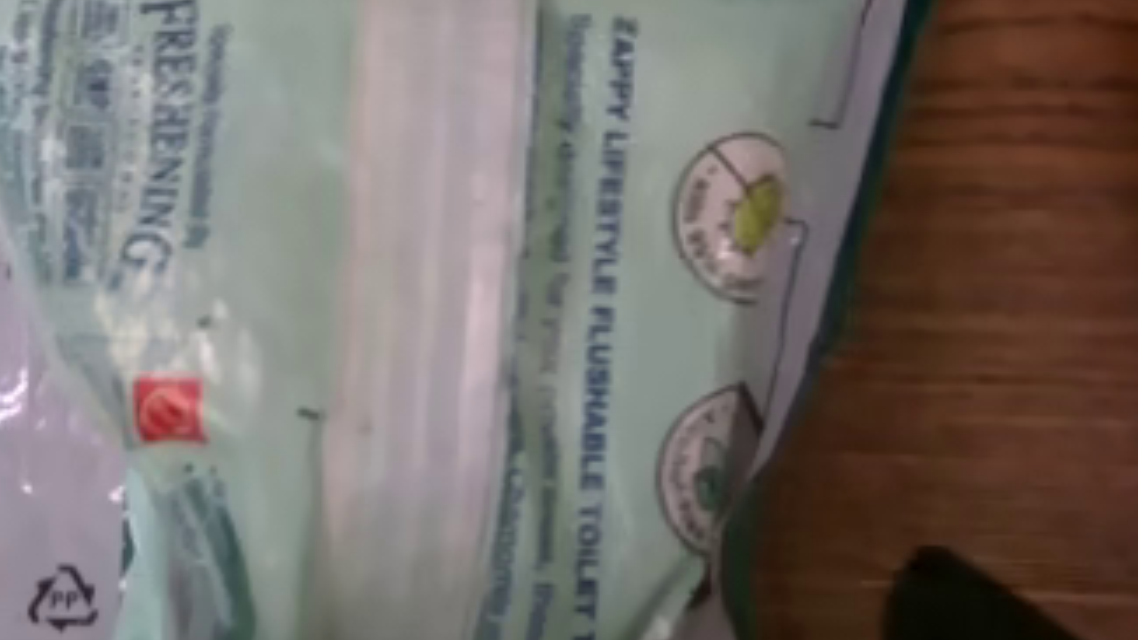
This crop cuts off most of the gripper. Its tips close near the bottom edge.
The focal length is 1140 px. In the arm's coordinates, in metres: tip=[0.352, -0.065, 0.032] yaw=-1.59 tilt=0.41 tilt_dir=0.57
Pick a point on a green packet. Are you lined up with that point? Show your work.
Green packet: at (386, 162)
Going straight down, the gripper lands at: (403, 620)
Error right in the image ~ -0.001 m
Error up in the image ~ 0.039 m
Image right, in the arm's axes = (cos(yaw), sin(yaw)) = (cos(-1.59), sin(-1.59)) = (-0.019, -1.000)
Image up, in the arm's axes = (-sin(yaw), cos(yaw)) = (1.000, -0.019)
Move = error right * image right + error up * image up = -0.001 * (-0.019, -1.000) + 0.039 * (1.000, -0.019) = (0.039, 0.000) m
Goal = tip + move = (0.352, -0.065) + (0.039, 0.000) = (0.391, -0.065) m
Length of the move = sqrt(0.039**2 + 0.000**2) = 0.039 m
Lined up (within 0.02 m)? 0.039 >= 0.02, so no
